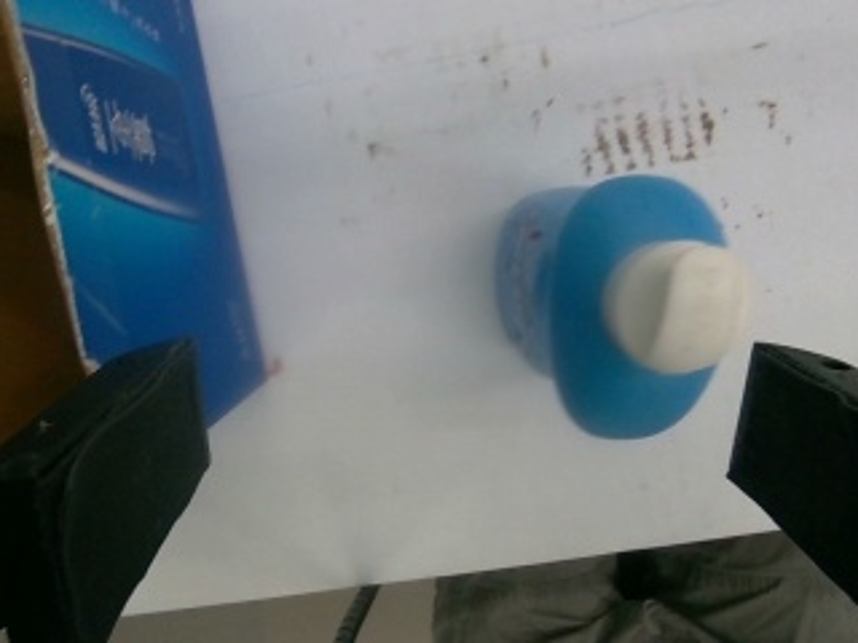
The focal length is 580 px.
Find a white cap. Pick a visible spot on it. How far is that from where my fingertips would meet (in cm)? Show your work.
Where the fingertips would meet: pixel (457, 360), depth ≈ 11.4 cm
White cap: pixel (677, 293), depth ≈ 13.2 cm
Ahead = object depth - fingertip depth = 13.2 - 11.4 = 1.8 cm
Right of the fingertips ≈ 5.2 cm
Down from the fingertips ≈ -1.4 cm
Distance = sqrt(ahead^2 + right^2 + down^2) = sqrt(1.8^2 + 5.2^2 + (-1.4)^2) = 5.7 cm
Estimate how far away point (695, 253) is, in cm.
13.3
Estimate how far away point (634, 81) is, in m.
0.310
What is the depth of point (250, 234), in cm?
33.0
